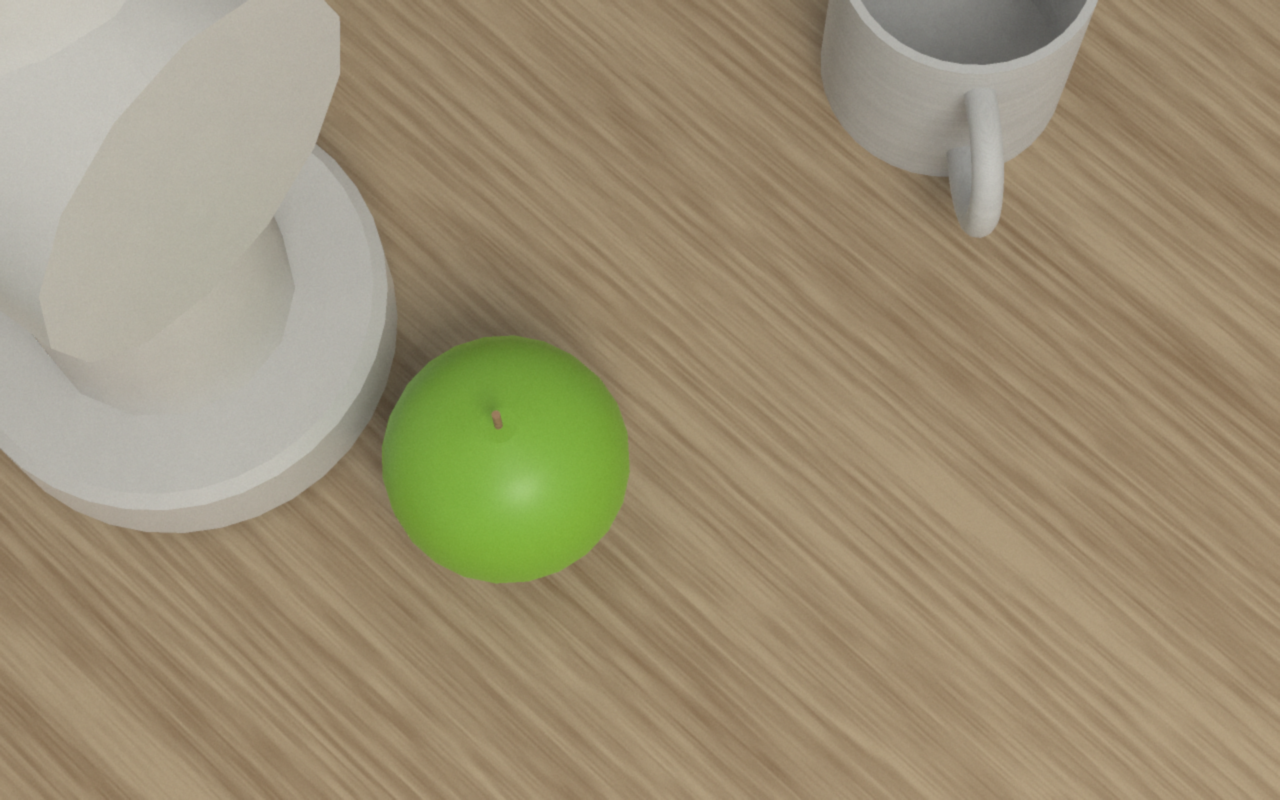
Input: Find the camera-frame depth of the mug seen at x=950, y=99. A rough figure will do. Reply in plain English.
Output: The mug seen at x=950, y=99 sits about 68 cm away.
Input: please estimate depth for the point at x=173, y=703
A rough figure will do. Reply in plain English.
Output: I'd estimate 68 cm.
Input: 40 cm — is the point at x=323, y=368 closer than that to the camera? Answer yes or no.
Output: no
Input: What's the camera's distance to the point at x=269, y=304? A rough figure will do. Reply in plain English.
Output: Approximately 65 cm.
